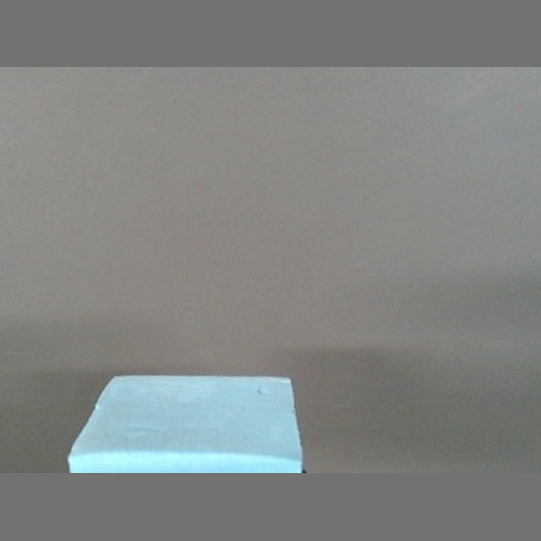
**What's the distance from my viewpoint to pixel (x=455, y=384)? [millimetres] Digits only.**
333

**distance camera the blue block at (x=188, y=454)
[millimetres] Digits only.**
129

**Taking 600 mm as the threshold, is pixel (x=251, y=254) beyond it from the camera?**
no

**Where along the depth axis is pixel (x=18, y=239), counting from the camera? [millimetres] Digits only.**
298

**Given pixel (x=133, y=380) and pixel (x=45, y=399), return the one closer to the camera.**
pixel (x=133, y=380)

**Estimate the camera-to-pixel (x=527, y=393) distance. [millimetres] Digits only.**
337

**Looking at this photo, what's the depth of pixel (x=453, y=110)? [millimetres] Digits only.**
307

